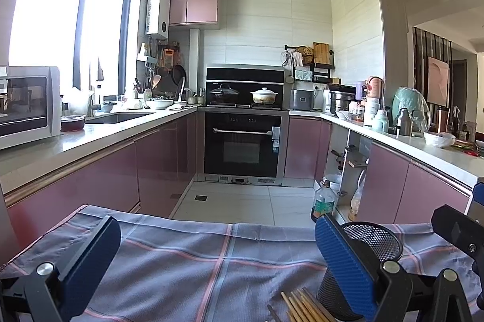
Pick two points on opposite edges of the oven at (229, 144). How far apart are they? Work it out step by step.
True size ~ 87.2 cm
Opposite edges: (198, 143), (285, 147)
Size in the image = sqrt((285 - 198)**2 + (147 - 143)**2) = 87 px
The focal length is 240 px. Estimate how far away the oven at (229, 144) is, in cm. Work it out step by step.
Distance = focal length * true size / size in the image = 240 * 87.2 / 87 = 240.6 cm
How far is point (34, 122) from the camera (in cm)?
61.9
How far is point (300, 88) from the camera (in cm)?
268.4
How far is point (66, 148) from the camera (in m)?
0.61
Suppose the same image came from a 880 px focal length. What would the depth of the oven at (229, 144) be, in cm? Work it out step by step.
Distance = focal length * true size / size in the image = 880 * 87.2 / 87 = 882.0 cm
